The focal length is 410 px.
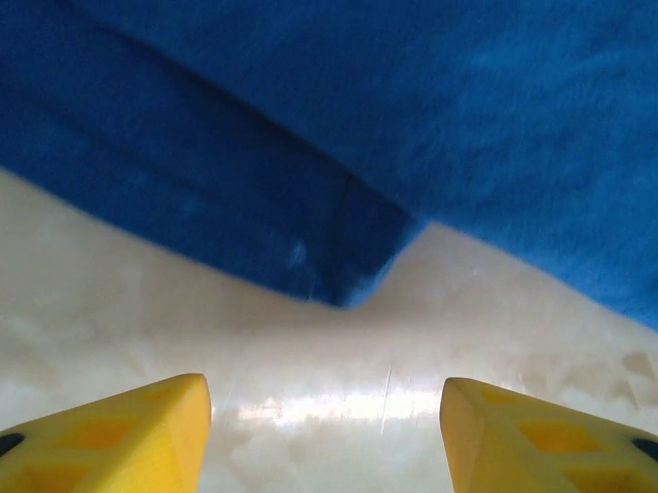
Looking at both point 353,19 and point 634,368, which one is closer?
point 353,19

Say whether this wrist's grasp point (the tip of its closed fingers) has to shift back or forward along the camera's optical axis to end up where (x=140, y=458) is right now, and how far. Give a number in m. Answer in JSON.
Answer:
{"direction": "back", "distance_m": 0.032}

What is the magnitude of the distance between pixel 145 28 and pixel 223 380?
94mm

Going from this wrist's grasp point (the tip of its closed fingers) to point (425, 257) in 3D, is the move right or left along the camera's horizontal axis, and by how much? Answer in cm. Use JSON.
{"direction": "right", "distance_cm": 2.9}

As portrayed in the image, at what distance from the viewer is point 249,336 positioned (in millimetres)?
115

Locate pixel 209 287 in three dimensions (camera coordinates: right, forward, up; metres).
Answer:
(-0.031, 0.111, -0.010)

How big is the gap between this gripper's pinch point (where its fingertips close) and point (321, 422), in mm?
34

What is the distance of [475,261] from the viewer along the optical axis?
0.389ft

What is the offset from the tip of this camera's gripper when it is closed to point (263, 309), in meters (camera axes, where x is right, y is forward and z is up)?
(-0.017, 0.021, 0.017)

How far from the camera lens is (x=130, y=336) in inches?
4.39

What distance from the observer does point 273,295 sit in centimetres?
11.4

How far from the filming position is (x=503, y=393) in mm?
82

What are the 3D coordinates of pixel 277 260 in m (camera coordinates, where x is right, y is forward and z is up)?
(-0.012, 0.110, -0.003)

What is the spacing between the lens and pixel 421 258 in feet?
0.383

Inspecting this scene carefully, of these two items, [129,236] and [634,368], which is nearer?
[129,236]

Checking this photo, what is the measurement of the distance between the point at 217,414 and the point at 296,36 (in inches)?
4.14

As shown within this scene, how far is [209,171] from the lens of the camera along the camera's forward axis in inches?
4.12

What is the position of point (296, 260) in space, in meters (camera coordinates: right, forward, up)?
(-0.007, 0.110, -0.003)

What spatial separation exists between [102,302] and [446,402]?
0.302ft

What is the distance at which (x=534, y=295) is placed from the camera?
0.123 m

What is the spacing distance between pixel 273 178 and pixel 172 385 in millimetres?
55

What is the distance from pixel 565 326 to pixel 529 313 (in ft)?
0.044

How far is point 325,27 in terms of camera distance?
0.318 feet

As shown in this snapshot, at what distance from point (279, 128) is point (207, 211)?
2.8 cm
